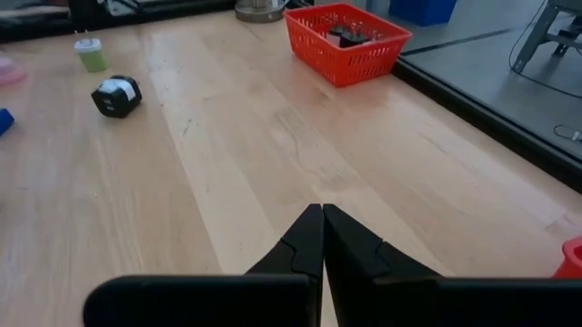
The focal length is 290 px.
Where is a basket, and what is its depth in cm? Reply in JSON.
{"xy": [350, 64], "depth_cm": 35.5}
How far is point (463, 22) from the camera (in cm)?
292.5
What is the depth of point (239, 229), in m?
0.227
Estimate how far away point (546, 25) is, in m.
1.966
